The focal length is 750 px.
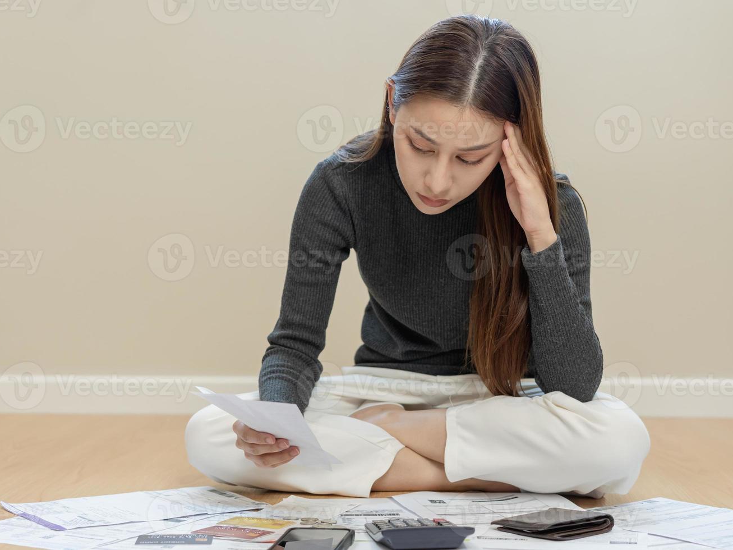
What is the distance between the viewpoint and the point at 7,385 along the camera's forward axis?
6.55ft

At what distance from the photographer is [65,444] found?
1.60 metres

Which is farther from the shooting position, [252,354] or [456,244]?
[252,354]

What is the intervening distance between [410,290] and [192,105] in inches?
38.6

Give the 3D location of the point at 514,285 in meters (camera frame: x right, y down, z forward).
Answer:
(0.24, 0.02, 1.20)

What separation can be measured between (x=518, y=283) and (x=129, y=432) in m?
1.04

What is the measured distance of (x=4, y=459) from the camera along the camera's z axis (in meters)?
1.44

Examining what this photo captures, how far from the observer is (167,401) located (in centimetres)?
200

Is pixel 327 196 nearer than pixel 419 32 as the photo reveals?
Yes

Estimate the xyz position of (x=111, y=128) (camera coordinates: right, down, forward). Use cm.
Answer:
(-67, -39, 197)

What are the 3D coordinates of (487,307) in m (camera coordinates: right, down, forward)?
(0.20, 0.05, 1.22)

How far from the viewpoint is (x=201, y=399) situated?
2001 mm

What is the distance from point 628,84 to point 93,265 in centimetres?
149

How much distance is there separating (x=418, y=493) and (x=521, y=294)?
353mm

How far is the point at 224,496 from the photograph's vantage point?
1.15 metres

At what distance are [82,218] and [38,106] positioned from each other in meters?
0.32

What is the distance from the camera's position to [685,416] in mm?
1982

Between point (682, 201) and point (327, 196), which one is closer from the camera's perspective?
point (327, 196)

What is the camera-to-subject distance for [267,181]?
77.8 inches

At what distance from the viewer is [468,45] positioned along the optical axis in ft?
3.56

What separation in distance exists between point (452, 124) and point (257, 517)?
598 millimetres
